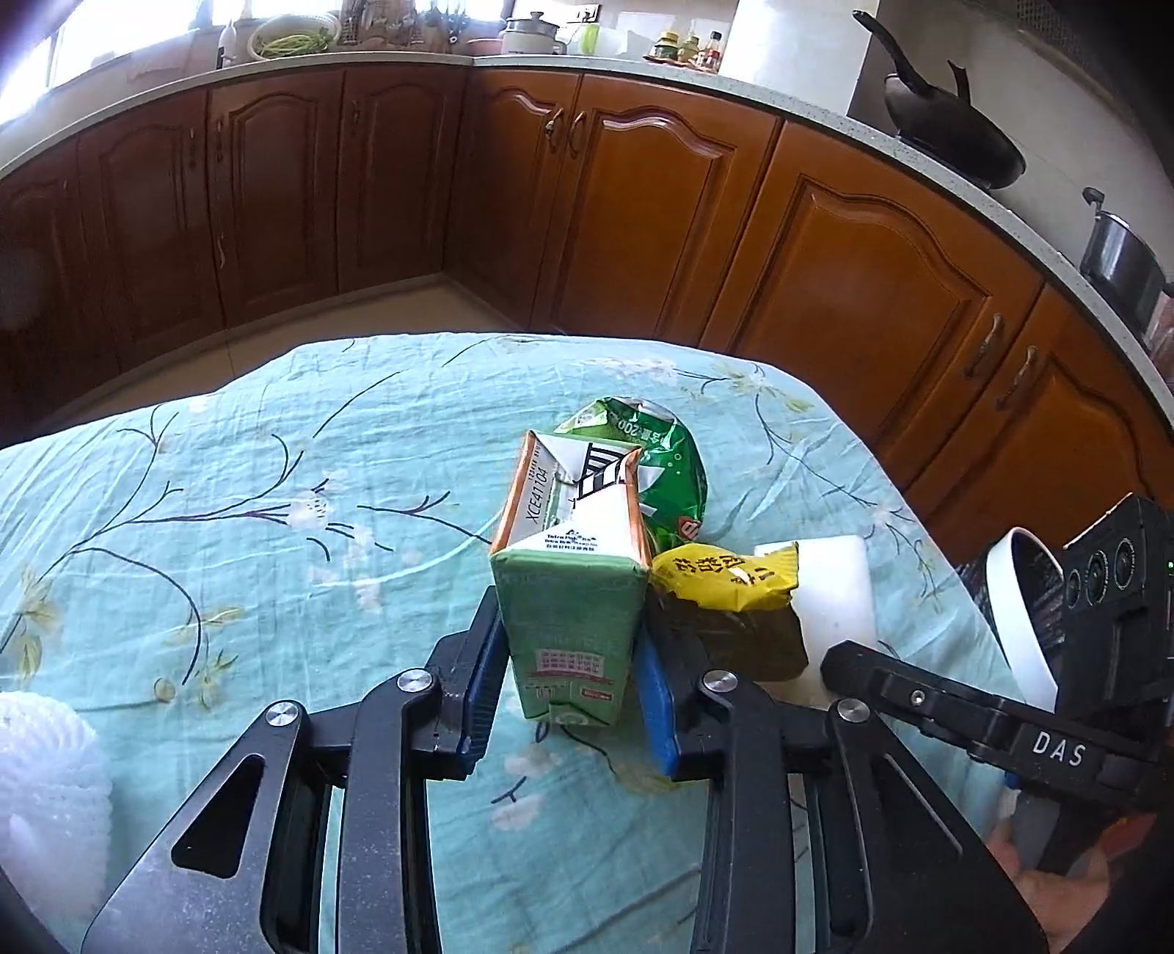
Which is nearer to us in this shot, the yellow wrapper @ (703,574) or the crushed green can @ (674,492)?
The yellow wrapper.
For my lab report, what is the width of the green drink carton @ (569,555)? No need to be exact.
31mm.
How much is the distance from the yellow wrapper @ (703,574) to the green drink carton @ (569,555)? No need to be exact.
55mm.
